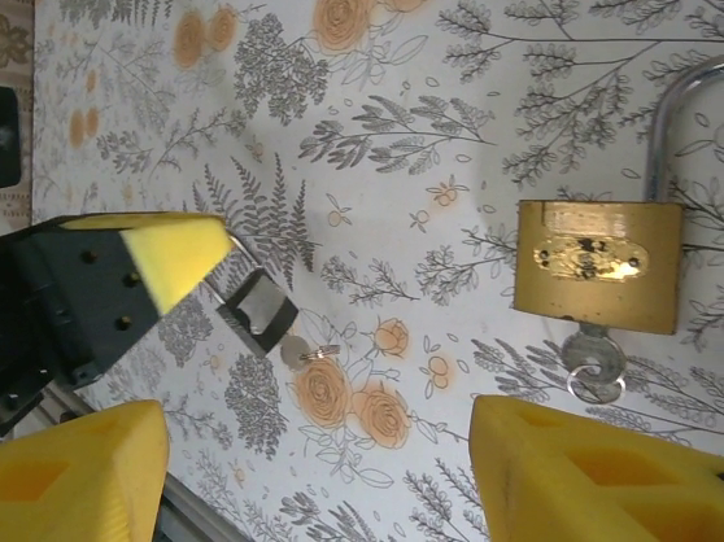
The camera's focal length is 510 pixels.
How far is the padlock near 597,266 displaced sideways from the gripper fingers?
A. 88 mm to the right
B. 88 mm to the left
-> A
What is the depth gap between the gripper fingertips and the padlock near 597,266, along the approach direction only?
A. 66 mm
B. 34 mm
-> A
